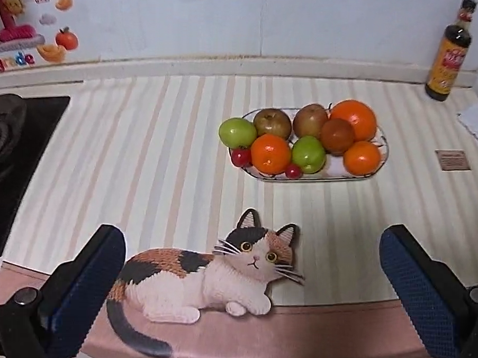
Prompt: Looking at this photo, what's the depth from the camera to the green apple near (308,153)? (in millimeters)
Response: 495 millimeters

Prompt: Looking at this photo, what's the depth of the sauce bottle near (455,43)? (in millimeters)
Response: 549 millimeters

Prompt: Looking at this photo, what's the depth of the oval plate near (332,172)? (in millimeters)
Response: 525 millimeters

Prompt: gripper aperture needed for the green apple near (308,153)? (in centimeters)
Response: 5.7 centimeters

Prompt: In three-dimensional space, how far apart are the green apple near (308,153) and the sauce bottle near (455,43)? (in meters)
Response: 0.396 meters

